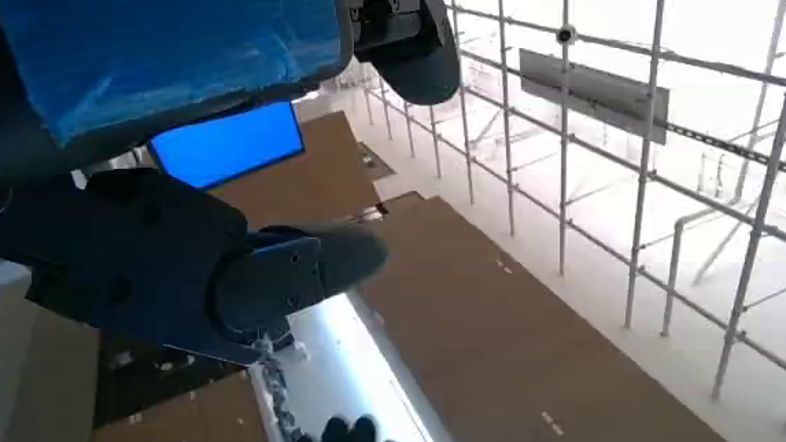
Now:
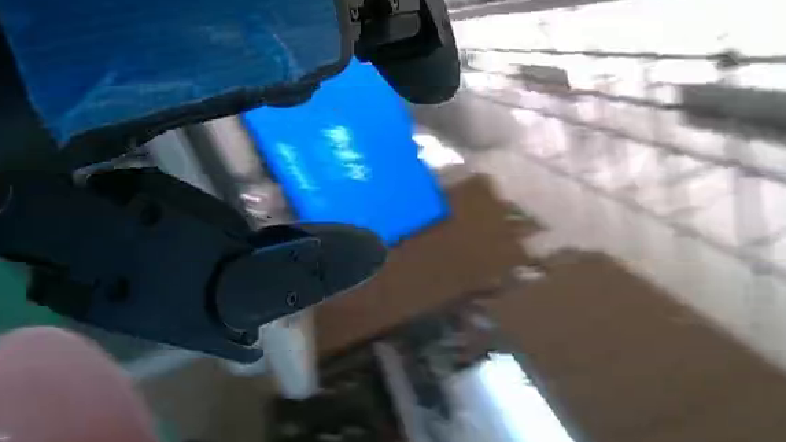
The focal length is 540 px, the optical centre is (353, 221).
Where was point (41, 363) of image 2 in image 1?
out of view
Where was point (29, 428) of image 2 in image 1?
out of view
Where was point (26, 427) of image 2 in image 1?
out of view
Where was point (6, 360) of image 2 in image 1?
out of view
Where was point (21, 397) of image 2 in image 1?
out of view
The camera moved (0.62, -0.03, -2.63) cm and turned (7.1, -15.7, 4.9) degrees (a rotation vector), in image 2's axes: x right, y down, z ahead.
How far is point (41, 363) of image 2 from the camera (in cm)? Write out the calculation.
In image 1: out of view, so can't triangulate
Estimated depth ≈ 34.0 cm
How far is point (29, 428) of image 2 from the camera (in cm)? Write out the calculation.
In image 1: out of view, so can't triangulate
Estimated depth ≈ 34.7 cm
